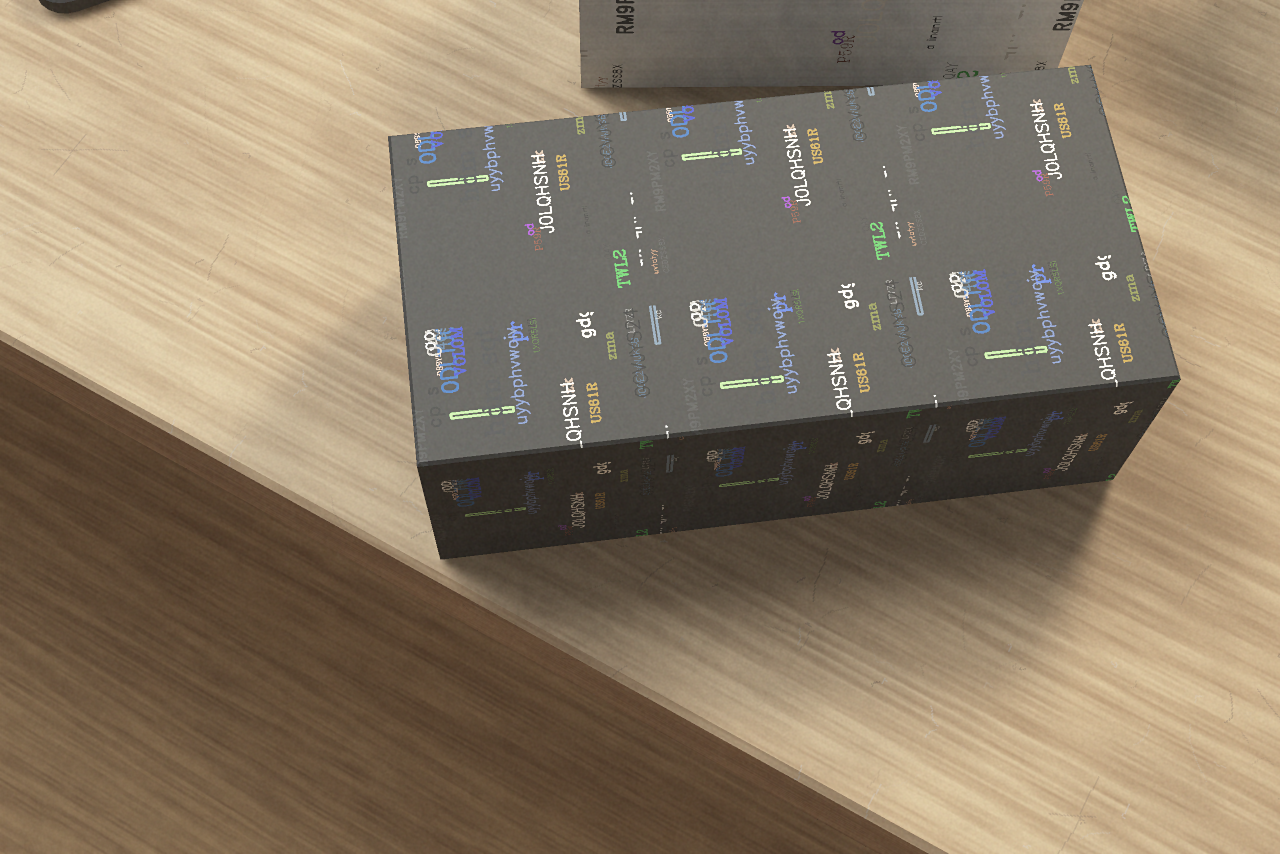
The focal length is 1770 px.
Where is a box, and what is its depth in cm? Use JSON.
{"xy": [771, 309], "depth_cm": 42.8}
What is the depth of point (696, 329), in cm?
42.5
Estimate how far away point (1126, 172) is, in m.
0.521
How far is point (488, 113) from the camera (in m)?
0.526
